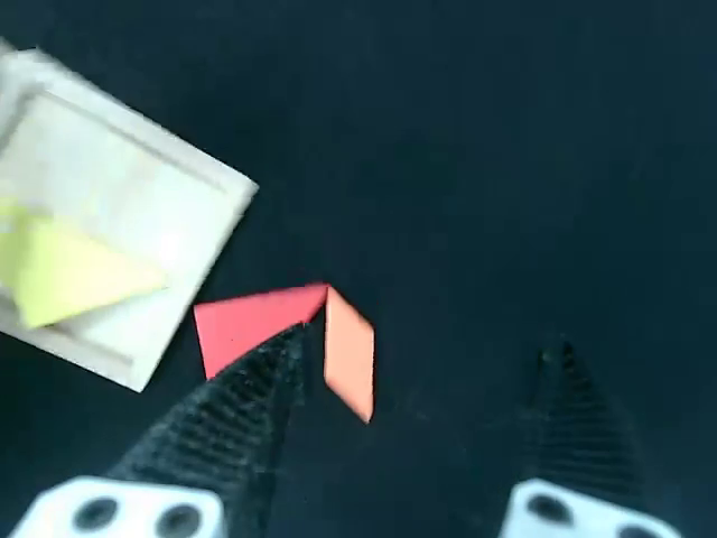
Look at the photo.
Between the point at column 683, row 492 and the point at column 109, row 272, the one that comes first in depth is the point at column 109, row 272.
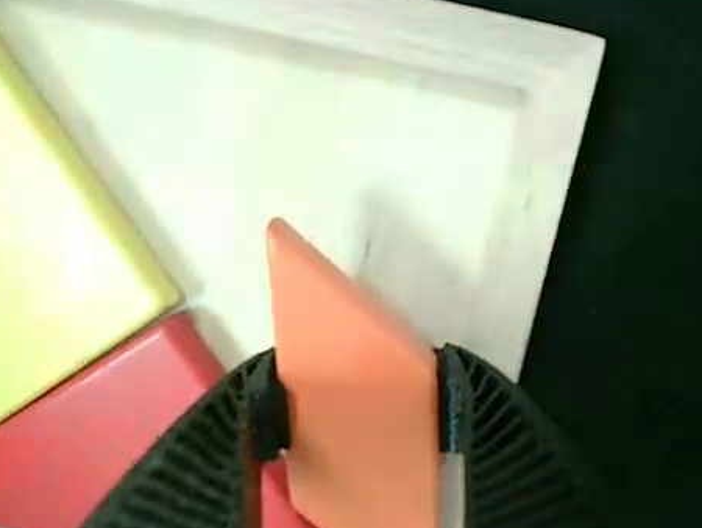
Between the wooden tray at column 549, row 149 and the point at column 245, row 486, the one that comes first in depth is the point at column 245, row 486.
